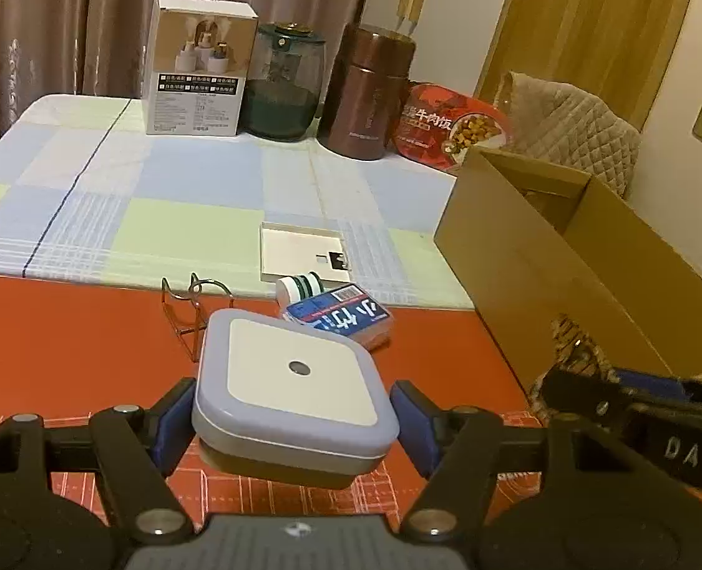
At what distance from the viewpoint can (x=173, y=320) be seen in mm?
348

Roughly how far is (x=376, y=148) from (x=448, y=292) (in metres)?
0.30

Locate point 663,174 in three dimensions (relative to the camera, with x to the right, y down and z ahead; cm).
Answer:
(73.8, -24.8, 89.3)

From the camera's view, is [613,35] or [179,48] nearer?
[179,48]

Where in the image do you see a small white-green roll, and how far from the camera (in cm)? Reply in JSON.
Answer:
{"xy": [302, 287], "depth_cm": 38.4}

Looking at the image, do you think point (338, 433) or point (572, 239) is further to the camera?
point (572, 239)

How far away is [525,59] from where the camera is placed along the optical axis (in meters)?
0.76

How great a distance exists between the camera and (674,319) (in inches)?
17.07

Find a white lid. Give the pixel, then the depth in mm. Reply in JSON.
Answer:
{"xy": [290, 387], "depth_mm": 133}

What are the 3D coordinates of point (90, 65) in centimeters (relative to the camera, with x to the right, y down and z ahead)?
(-79.7, -69.2, 118.2)

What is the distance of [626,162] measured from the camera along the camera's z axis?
35.15 inches

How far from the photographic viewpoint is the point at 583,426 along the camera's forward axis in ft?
0.30

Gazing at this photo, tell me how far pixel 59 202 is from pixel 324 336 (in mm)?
392

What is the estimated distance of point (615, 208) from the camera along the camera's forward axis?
518mm

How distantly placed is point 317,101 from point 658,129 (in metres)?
0.83

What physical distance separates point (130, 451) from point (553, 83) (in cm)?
91.5

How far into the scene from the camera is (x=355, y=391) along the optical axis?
144 millimetres

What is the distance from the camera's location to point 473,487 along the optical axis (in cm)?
7.3

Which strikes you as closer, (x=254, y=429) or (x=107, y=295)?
(x=254, y=429)
